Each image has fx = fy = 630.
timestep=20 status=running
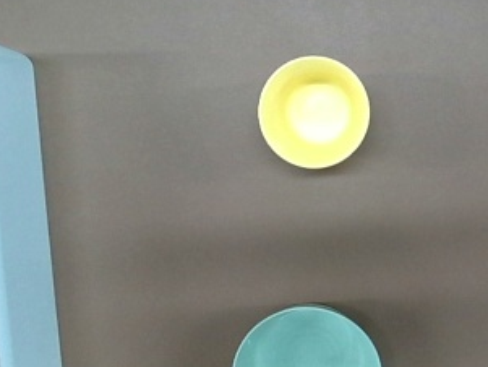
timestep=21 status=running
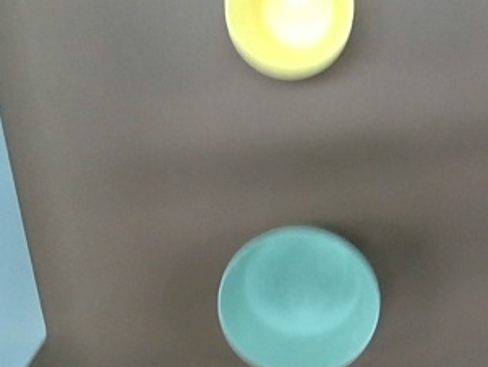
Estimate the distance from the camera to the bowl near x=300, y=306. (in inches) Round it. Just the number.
20
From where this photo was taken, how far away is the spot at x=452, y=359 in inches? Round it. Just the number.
20
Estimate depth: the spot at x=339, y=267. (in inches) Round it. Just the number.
20
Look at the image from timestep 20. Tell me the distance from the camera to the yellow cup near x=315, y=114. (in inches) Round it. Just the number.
20
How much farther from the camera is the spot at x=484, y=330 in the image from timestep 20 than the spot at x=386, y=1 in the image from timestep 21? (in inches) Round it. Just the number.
3
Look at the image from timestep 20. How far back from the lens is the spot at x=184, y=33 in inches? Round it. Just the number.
21
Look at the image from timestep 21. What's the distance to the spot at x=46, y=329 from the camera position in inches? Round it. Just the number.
22
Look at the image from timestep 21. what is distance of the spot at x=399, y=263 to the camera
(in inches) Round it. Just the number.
19
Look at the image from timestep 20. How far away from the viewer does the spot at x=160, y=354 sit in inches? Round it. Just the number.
22
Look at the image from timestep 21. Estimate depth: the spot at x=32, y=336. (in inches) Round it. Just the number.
20
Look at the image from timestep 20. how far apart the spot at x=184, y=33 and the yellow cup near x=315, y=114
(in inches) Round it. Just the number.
5
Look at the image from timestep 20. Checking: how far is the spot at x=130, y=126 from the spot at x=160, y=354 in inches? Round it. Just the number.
8
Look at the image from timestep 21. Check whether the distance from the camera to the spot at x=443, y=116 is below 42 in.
Yes.
